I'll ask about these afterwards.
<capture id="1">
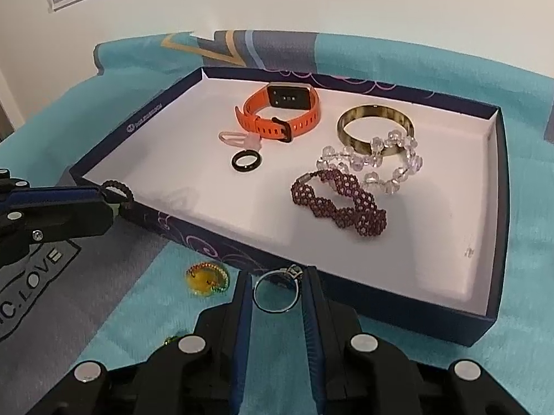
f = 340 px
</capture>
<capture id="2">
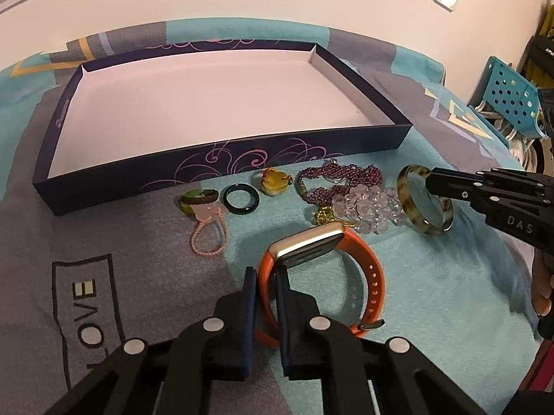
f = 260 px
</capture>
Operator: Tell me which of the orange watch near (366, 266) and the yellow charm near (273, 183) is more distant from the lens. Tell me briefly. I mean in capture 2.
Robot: The yellow charm sits farther back.
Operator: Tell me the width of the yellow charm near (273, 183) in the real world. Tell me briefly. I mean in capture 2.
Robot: Approximately 1.9cm.
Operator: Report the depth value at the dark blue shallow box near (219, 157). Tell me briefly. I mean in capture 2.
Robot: I'd say 15.1cm.
